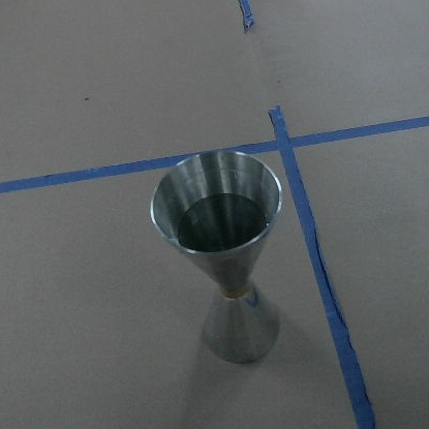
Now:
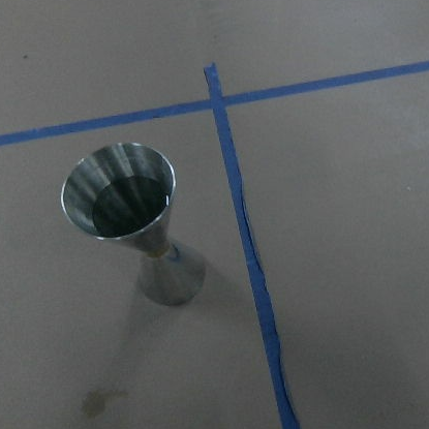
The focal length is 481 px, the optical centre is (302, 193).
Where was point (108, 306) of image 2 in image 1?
[169, 362]
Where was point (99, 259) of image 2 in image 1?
[160, 308]
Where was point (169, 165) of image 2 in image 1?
[274, 179]
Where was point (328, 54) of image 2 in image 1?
[396, 98]
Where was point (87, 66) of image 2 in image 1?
[148, 108]
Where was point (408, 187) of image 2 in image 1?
out of view
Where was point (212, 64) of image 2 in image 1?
[277, 107]
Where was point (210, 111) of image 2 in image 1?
[277, 152]
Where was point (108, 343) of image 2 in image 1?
[169, 406]
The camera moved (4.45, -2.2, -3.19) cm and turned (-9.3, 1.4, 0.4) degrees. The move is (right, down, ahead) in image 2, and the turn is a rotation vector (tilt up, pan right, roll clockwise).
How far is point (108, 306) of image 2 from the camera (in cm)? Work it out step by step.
Same point in image 1: (169, 362)
Lens distortion: small
Corrected for the turn = (169, 362) rotated by (9.3, -1.4, -0.4) degrees = (163, 280)
Shift in x = 163 − 108 = 55 px
Pixels from centre = 163 − 302 = -139 px
Depth = (focal length × move right − pixels from centre × move ahead) ÷ shift = (481 × 4.45 − (-139) × (-3.19)) ÷ 55 = (2140.45 − 443.41) ÷ 55 = 1697.04 ÷ 55 = 30.9 cm
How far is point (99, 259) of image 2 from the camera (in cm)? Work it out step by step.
Same point in image 1: (160, 308)
Lens distortion: small
Corrected for the turn = (160, 308) rotated by (9.3, -1.4, -0.4) degrees = (151, 229)
Shift in x = 151 − 99 = 52 px
Pixels from centre = 151 − 302 = -151 px
Depth = (focal length × move right − pixels from centre × move ahead) ÷ shift = (481 × 4.45 − (-151) × (-3.19)) ÷ 52 = (2140.45 − 481.69) ÷ 52 = 1658.76 ÷ 52 = 31.9 cm
